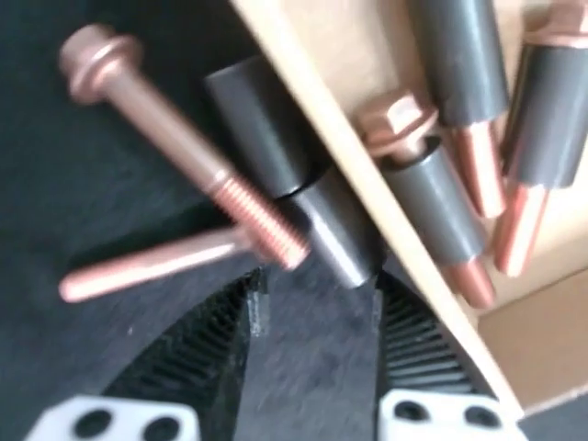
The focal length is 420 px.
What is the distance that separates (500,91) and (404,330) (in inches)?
2.66

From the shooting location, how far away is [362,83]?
0.122m

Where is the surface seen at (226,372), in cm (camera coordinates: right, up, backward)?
(-1.4, -3.5, -9.3)

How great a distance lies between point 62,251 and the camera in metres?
0.141

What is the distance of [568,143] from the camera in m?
0.115

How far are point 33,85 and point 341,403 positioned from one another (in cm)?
15.9

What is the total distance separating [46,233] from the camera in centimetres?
13.8

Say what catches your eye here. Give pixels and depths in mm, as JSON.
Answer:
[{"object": "black sleeve", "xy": [335, 231], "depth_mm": 129}]

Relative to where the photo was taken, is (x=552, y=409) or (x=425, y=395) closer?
(x=425, y=395)

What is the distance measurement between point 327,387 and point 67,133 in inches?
5.22

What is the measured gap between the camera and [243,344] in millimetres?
111

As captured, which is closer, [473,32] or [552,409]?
[473,32]

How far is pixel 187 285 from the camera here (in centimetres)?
14.9

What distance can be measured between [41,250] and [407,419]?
0.410 feet

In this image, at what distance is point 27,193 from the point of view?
133 millimetres

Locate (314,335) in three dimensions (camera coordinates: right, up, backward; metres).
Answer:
(0.009, -0.047, -0.161)

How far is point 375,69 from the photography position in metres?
0.121

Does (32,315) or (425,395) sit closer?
(425,395)
